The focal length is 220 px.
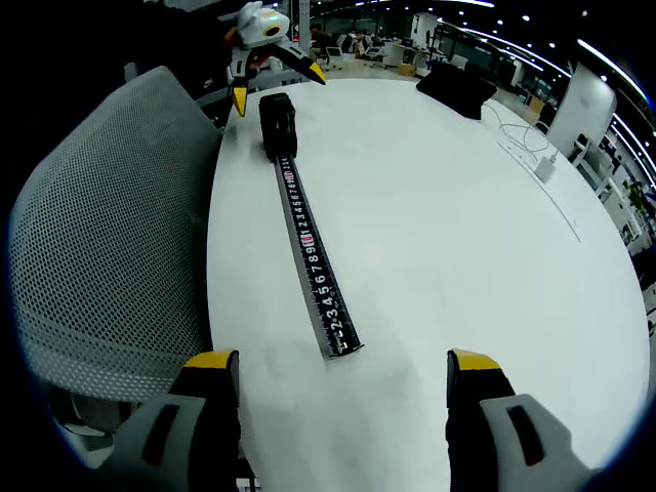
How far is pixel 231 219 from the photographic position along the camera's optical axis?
223 mm

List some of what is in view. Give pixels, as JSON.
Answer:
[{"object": "mesh chair", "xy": [114, 227]}]

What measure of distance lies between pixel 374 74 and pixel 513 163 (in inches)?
163.39

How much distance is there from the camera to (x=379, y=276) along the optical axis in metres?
0.19

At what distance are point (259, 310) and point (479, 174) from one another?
358 mm

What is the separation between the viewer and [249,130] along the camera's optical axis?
33.8 centimetres

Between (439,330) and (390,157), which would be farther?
(390,157)

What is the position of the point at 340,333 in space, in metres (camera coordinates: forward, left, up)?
(0.151, -0.004, -0.059)

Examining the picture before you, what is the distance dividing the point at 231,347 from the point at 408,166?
0.30 metres

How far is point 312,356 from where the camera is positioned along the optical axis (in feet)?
0.51

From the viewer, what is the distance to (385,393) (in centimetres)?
13.8

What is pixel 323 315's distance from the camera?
0.16 metres

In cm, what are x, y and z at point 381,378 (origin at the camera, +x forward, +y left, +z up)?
(14.4, -3.5, -9.6)

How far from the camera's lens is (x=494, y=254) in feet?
0.66

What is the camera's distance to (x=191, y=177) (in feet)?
0.80

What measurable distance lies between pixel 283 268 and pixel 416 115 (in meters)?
0.43

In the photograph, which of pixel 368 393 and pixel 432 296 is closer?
pixel 368 393

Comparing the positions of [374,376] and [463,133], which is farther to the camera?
[463,133]
